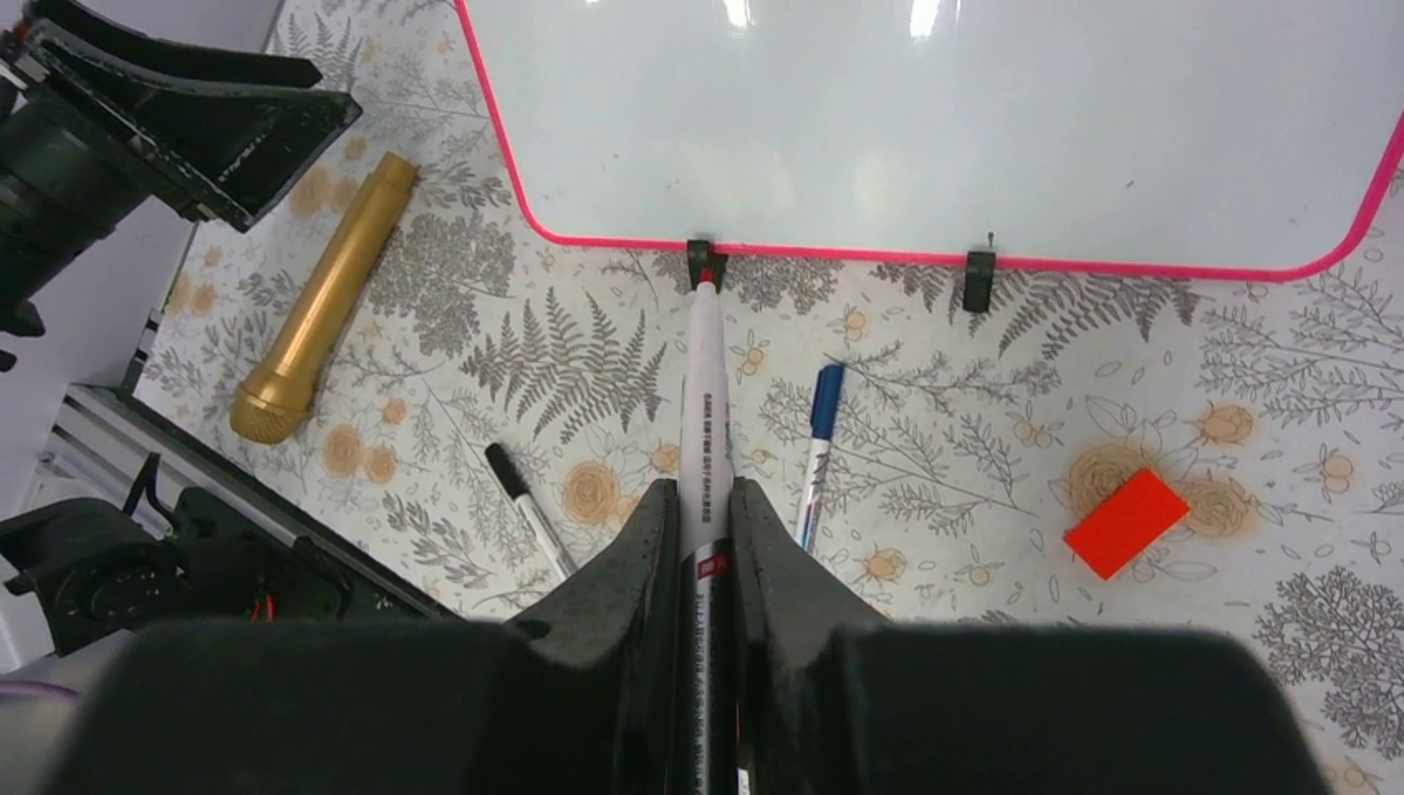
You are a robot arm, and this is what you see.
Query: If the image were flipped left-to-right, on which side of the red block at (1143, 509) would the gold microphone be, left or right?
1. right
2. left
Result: 1
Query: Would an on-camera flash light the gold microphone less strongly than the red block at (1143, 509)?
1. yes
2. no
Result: 1
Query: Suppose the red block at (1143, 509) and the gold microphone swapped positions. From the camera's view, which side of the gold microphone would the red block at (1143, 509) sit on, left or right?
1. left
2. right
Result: 1
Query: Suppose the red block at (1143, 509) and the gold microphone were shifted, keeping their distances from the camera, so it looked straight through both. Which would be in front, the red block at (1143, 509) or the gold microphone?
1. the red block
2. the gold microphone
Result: 1
